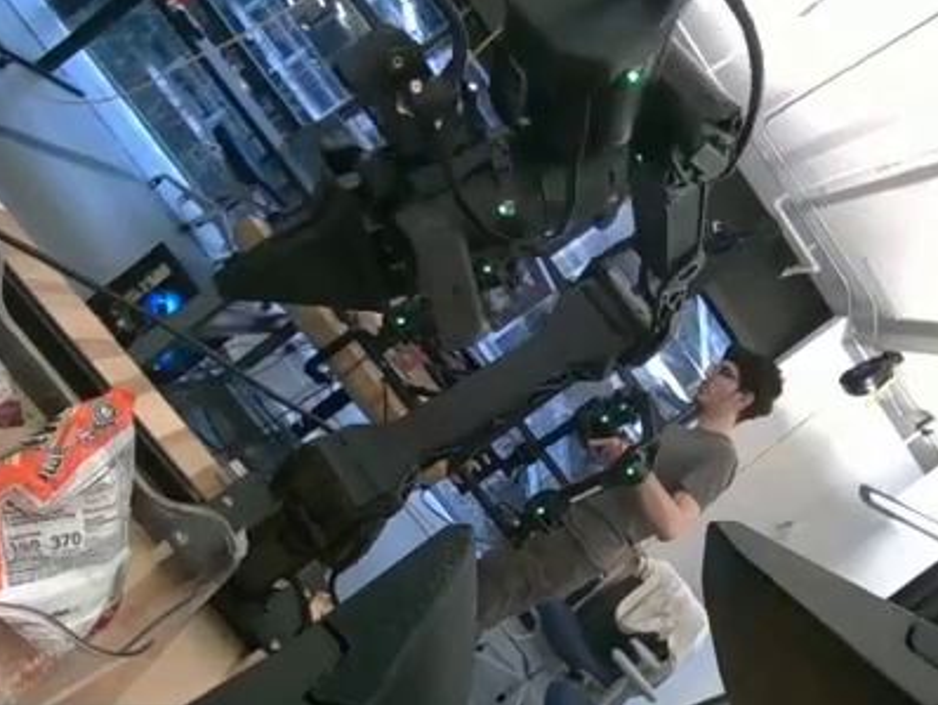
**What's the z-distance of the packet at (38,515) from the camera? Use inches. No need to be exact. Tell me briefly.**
Approximately 13 inches.

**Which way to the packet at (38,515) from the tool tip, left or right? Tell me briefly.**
Easy: left.

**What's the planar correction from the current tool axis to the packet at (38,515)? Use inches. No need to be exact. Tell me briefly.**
Move 9 inches left and 4 inches down.

